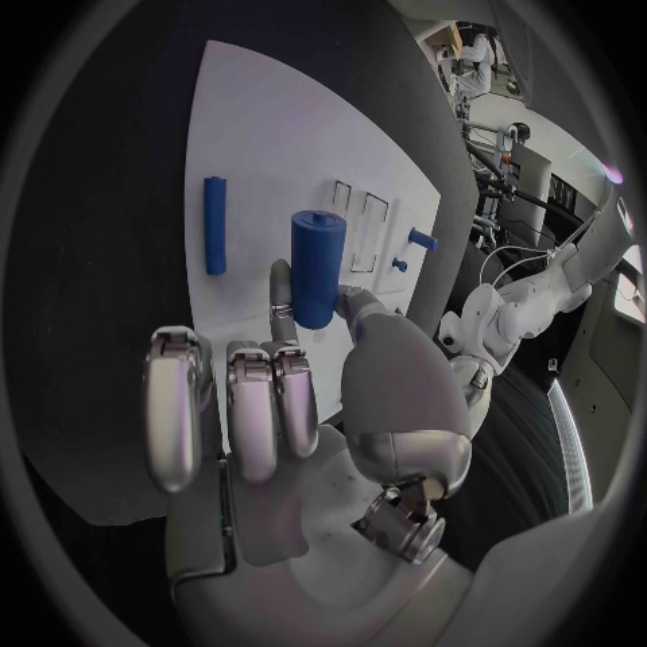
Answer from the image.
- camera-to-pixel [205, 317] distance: 12.5 centimeters.
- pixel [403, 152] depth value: 17.8 centimeters.
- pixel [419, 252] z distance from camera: 28.9 centimeters.
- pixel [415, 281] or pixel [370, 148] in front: Pixel [370, 148].
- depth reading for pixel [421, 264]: 31.6 centimeters.
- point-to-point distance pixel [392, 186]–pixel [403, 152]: 4.5 centimeters.
